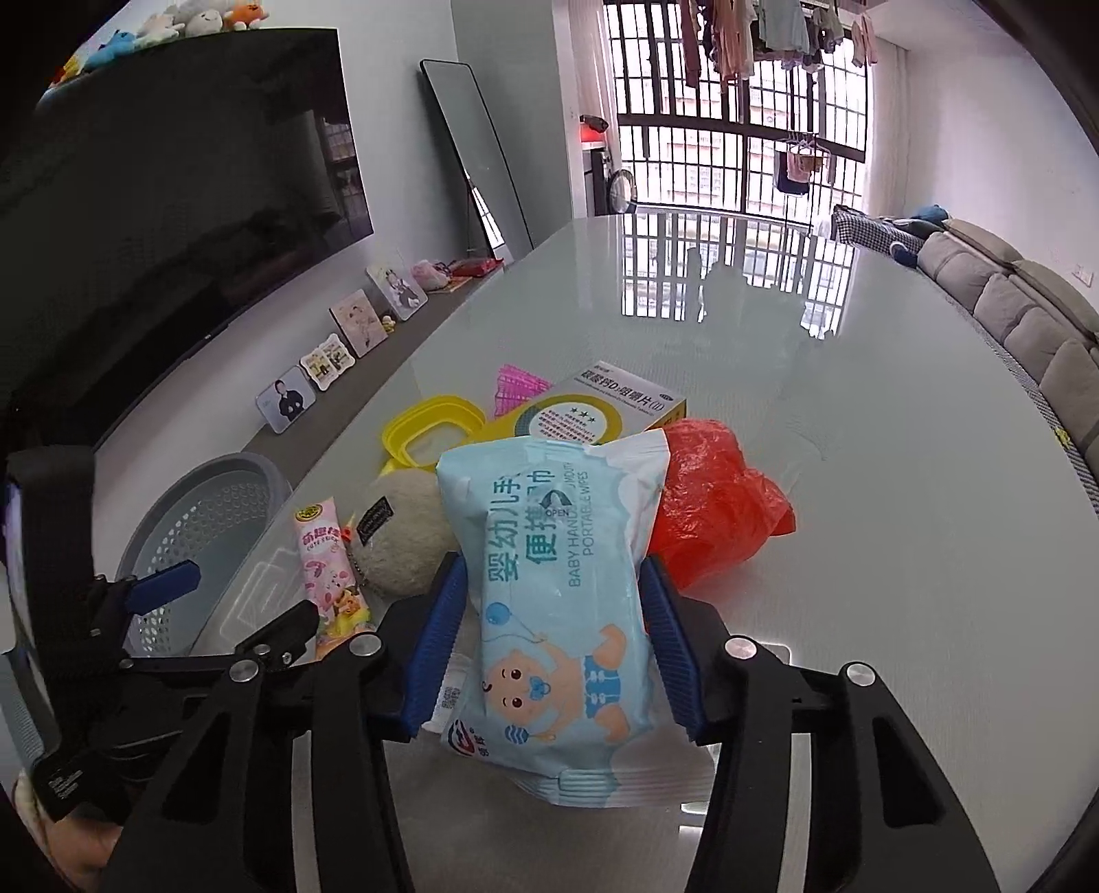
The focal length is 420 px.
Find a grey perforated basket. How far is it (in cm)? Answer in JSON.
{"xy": [211, 516], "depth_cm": 39.9}
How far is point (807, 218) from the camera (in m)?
2.626
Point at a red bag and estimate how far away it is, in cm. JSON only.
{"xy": [719, 510], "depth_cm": 15.3}
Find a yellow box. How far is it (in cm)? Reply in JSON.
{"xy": [604, 401], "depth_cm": 21.8}
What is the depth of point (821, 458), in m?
0.266
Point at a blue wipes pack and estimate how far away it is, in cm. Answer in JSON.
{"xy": [562, 702], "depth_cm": 8.7}
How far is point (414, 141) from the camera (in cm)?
134.5
